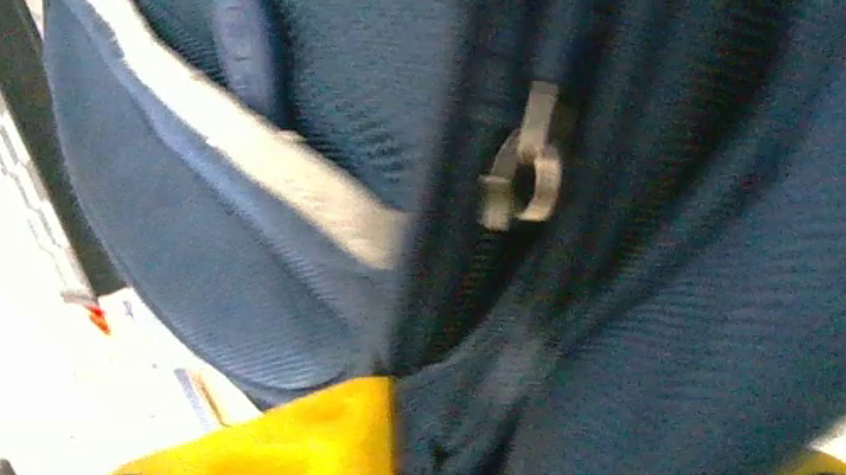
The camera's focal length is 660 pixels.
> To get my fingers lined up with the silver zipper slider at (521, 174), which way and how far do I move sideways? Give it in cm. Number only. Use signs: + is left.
-0.5
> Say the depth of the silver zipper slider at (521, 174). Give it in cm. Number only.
7.9
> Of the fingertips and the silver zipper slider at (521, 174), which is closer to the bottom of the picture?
the fingertips
